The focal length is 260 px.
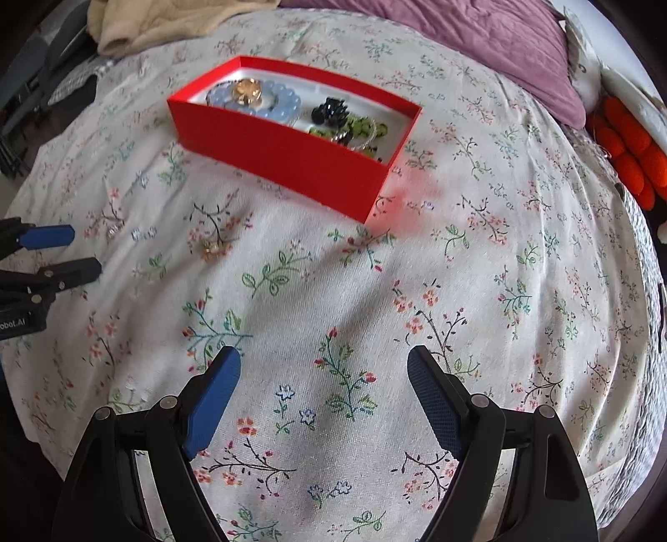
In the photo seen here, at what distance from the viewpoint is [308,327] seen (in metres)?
0.15

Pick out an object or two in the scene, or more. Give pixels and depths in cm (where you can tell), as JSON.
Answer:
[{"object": "red box", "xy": [288, 163], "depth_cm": 15.5}, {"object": "purple pillow", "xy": [479, 37]}, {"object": "beige blanket", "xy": [166, 20]}]

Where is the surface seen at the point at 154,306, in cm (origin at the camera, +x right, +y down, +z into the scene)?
(-11.0, 1.6, 13.7)

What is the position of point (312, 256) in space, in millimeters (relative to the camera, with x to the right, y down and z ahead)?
(-9, -16, 161)

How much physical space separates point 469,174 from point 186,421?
0.899 feet

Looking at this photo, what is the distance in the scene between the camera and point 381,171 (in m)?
0.13

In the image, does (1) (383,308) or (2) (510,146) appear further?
(2) (510,146)

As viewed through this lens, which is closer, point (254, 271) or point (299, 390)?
point (299, 390)

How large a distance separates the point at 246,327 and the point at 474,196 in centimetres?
21.6

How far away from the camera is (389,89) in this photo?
9.40 inches

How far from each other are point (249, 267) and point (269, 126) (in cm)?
8.9

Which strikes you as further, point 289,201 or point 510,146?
point 510,146

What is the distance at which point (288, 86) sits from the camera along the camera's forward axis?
0.569 ft

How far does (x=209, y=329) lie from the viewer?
139 mm

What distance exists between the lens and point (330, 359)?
0.464 ft

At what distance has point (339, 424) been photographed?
12.5cm

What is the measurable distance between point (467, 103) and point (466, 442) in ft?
1.23

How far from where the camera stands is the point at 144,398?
114 mm
